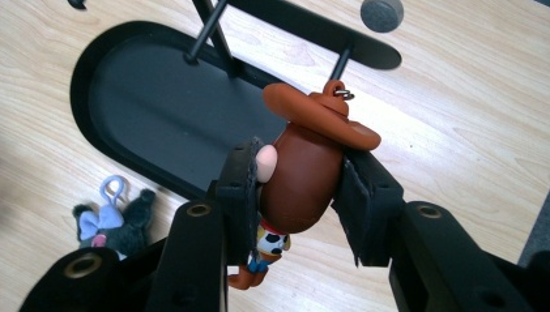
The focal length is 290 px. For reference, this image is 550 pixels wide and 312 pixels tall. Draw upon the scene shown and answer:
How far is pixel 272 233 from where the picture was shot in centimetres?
10.0

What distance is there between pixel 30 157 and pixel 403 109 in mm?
434

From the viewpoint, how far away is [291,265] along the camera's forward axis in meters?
0.315

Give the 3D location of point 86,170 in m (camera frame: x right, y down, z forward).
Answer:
(-0.218, 0.017, 0.326)

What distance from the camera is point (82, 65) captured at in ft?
1.008

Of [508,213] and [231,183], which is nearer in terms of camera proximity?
[231,183]

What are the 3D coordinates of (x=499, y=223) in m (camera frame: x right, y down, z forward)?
(0.248, 0.075, 0.312)

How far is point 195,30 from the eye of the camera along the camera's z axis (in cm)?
33.1

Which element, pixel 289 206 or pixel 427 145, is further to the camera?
pixel 427 145

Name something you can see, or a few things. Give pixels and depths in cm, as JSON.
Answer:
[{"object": "black metal hook rack", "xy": [311, 29], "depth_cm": 13.9}, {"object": "brown plastic cowboy figurine keychain", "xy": [305, 171], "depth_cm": 8.9}]

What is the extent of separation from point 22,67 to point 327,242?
411mm

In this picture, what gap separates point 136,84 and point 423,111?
1.083 ft

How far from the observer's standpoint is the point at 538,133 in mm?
316

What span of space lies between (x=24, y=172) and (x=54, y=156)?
4.0 centimetres

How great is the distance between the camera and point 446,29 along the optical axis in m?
0.323

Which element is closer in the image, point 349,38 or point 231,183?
point 231,183

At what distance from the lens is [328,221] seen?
31.6 centimetres

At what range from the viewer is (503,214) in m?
0.313
